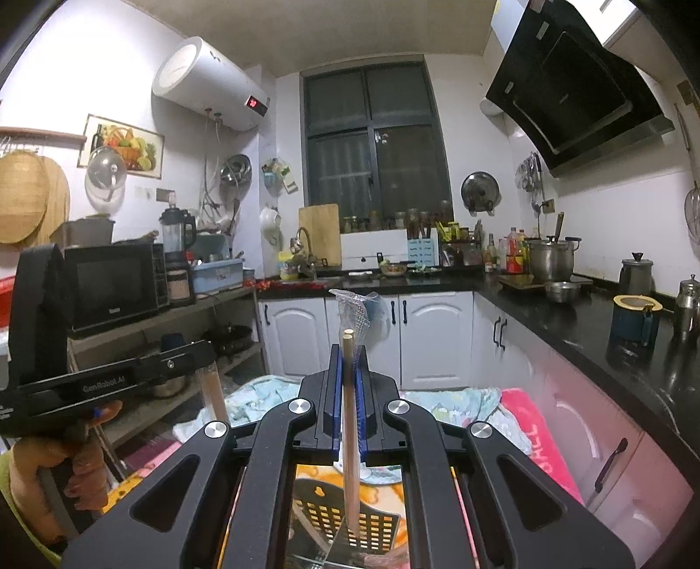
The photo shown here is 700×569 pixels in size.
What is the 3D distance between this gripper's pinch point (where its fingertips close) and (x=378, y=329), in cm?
135.5

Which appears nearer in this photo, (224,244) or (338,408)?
(338,408)

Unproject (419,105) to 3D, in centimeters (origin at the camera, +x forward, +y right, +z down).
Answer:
(180.9, 60.1, -151.0)

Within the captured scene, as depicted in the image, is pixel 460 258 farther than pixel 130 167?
Yes

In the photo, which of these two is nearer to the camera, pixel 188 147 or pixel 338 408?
pixel 338 408

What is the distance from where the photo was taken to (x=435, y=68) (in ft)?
5.328

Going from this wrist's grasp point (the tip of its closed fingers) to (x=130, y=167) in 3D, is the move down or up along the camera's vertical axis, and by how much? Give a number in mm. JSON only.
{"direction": "up", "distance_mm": 662}

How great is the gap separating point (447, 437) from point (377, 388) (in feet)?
0.104

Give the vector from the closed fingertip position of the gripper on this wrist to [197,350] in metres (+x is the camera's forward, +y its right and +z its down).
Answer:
(0.037, -0.107, 0.008)

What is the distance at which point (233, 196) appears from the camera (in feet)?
5.702

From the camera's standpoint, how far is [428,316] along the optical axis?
1.388 meters

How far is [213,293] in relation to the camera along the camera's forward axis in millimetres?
1274

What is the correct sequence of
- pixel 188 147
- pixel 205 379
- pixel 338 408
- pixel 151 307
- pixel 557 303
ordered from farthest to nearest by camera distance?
pixel 188 147, pixel 151 307, pixel 557 303, pixel 205 379, pixel 338 408

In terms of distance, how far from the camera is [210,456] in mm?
53

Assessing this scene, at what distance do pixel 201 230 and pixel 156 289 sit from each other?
583 millimetres

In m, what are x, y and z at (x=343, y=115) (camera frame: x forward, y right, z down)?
(1.988, -0.038, -1.482)

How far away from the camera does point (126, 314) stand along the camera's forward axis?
700mm

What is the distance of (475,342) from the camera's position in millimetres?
1312

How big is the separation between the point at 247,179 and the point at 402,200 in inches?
46.22

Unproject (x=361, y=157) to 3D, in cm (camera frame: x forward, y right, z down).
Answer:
(204.3, 11.6, -106.9)

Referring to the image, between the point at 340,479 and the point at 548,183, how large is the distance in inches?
68.07

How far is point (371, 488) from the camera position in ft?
1.156

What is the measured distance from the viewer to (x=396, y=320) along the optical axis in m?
1.429

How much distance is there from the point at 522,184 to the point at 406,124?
1.034m

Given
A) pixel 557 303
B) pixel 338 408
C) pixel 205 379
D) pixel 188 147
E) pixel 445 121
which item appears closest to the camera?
pixel 338 408

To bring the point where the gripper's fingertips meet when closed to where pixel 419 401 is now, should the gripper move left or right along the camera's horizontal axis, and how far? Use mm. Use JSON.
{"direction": "right", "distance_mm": 174}

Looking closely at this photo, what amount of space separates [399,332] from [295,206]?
1.276 metres
